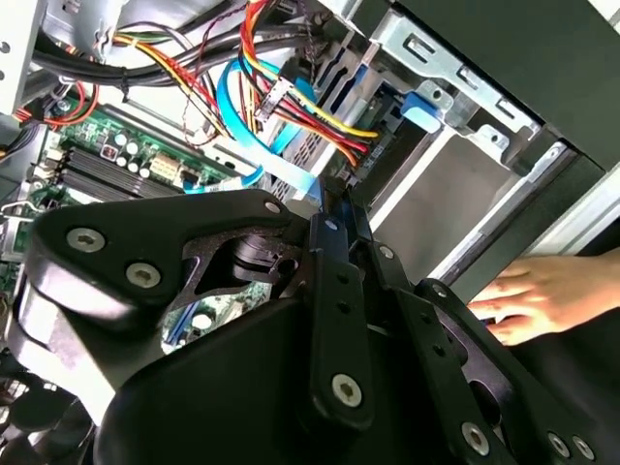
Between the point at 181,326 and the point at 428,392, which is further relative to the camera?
the point at 181,326

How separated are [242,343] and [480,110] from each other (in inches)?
5.84

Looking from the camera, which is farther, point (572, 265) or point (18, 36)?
point (572, 265)

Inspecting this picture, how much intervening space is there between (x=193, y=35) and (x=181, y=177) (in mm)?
104

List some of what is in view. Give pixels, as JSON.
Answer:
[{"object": "flat blue data cable", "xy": [276, 166]}]

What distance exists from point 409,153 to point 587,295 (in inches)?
14.15

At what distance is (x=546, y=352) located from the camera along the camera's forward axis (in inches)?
22.29

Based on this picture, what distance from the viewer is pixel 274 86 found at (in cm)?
13.9

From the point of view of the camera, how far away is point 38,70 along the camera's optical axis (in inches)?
9.07

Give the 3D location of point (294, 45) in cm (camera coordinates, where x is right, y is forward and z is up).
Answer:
(-0.8, 21.9, 10.6)

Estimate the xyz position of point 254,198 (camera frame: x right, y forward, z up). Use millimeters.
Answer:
(-16, 112, 9)

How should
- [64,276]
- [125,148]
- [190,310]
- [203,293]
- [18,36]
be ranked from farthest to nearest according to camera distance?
[190,310]
[125,148]
[18,36]
[203,293]
[64,276]

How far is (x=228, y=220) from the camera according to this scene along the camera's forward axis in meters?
0.097

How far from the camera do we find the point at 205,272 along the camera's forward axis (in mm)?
105

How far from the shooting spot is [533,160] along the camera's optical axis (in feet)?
0.537

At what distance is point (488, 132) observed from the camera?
0.545 feet

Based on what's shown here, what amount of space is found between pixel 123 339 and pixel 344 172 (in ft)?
0.420

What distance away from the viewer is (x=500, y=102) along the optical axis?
0.149 meters
